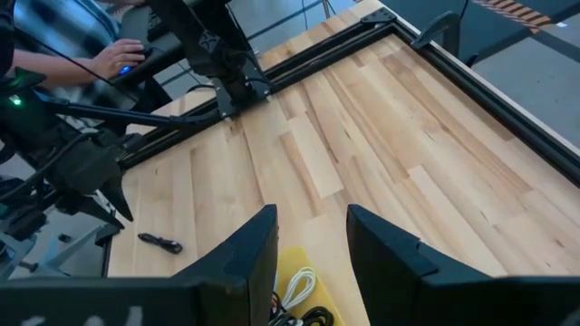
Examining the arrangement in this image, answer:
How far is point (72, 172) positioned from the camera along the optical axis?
31.0 centimetres

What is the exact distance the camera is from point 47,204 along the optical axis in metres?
0.33

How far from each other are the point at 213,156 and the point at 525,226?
1.752ft

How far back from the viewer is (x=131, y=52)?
0.87m

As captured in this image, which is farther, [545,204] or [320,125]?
[320,125]

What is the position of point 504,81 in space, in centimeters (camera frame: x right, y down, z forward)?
(112.8, -43.3, 150.0)

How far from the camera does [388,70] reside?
0.59m

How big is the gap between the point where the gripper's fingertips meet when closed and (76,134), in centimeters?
33.1

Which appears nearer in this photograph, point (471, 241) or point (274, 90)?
point (471, 241)

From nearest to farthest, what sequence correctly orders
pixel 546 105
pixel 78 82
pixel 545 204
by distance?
pixel 545 204 → pixel 78 82 → pixel 546 105

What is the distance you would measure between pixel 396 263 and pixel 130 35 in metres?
1.22

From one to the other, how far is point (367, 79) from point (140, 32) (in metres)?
0.84

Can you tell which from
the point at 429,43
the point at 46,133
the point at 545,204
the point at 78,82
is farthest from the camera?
the point at 78,82

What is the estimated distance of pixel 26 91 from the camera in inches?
12.46

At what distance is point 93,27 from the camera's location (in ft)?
3.29

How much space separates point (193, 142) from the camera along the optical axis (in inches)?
26.70

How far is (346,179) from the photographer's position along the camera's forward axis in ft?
1.57

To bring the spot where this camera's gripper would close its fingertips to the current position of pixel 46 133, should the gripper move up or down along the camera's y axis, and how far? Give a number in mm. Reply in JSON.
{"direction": "up", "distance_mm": 54}

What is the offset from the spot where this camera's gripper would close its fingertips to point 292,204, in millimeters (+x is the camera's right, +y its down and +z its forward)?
(-2, 46, 378)

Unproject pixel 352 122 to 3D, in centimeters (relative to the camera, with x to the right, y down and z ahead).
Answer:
(12.2, -7.9, 54.2)

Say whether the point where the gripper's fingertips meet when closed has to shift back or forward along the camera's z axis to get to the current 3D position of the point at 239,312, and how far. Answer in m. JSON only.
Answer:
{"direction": "back", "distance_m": 0.060}

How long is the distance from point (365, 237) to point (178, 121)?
646 mm

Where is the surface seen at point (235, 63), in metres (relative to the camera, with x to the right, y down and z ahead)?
(-0.109, -0.213, 0.613)

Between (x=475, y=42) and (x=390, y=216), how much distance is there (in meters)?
1.81

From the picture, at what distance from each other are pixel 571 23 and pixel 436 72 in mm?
1715

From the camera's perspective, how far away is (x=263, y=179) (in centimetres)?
54.1

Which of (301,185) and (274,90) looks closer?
(301,185)
